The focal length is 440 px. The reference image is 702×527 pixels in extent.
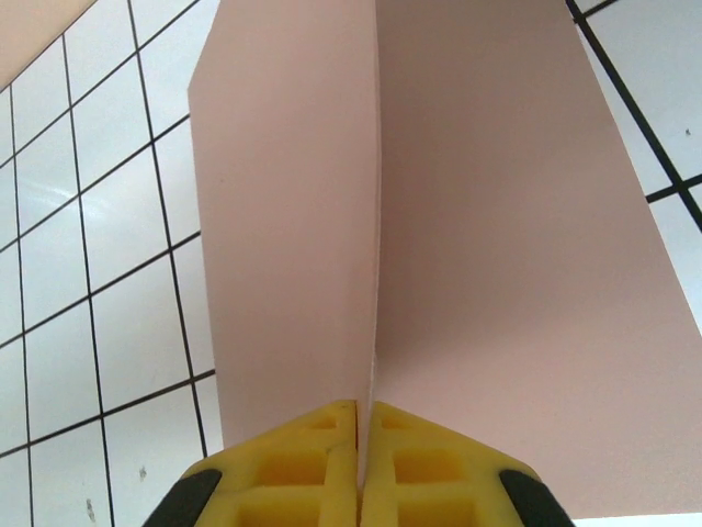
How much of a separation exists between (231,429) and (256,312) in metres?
0.08

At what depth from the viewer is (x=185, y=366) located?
11.94 inches

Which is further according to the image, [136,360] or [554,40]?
[136,360]

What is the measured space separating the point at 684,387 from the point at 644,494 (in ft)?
0.15

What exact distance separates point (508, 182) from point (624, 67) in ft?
0.25

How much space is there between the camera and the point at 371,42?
0.27 meters

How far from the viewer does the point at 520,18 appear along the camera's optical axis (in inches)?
8.95

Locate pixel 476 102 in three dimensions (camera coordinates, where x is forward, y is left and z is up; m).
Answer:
(0.230, -0.068, 0.087)

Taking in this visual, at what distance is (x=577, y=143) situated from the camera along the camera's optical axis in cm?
20.6

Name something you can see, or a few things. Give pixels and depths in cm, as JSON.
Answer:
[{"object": "folder", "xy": [494, 276], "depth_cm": 21.2}]

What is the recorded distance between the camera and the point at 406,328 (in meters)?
0.23

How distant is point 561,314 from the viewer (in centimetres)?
19.7

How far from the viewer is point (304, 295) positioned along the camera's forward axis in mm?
265

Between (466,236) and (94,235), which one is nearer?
(466,236)

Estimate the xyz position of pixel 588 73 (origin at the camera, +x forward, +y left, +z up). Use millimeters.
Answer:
(210, -117, 94)

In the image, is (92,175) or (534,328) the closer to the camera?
(534,328)

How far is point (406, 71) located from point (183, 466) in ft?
0.95

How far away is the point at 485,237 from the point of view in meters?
0.22
